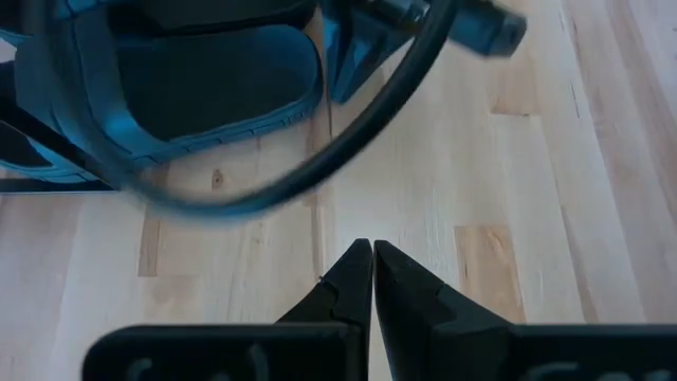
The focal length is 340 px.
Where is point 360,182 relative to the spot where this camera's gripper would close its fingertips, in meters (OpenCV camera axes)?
(0.004, -0.028, 0.145)

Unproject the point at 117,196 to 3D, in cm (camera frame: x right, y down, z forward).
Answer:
(-15.7, 0.1, 23.8)

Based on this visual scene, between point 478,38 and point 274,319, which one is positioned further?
point 274,319

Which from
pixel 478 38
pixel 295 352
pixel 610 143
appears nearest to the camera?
pixel 295 352

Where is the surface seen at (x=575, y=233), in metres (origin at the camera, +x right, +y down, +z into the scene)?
(0.177, 0.029, 0.256)

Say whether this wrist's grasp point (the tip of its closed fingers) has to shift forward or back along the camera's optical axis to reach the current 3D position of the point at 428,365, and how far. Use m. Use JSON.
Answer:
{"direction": "back", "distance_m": 0.051}

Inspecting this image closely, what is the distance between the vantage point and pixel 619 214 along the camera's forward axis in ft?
0.862

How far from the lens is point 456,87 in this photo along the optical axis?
0.932 ft

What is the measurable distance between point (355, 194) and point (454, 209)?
74 mm

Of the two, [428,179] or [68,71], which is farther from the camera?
[428,179]

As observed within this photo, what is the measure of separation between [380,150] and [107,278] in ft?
0.681

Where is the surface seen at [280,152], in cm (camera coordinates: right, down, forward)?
(-4.5, -3.1, 25.6)

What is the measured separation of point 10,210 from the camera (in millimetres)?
230

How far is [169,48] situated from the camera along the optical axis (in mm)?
244

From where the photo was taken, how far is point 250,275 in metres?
0.230

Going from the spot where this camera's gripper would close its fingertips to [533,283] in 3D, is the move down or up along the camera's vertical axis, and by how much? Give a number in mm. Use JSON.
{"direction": "down", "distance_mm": 44}

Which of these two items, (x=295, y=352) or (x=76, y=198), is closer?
(x=295, y=352)

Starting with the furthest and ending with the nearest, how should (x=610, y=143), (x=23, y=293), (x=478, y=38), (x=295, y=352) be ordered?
(x=610, y=143) > (x=23, y=293) > (x=478, y=38) > (x=295, y=352)

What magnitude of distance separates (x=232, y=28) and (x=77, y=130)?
0.128m

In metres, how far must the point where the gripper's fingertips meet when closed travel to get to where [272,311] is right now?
0.140

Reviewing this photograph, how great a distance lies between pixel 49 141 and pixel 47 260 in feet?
0.311

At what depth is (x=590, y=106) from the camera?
0.289 m

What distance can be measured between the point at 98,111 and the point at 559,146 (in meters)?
0.325

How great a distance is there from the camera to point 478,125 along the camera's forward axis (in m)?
0.275

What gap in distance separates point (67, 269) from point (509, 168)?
1.056 ft

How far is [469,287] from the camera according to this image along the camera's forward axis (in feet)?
0.782

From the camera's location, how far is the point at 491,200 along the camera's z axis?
258 mm
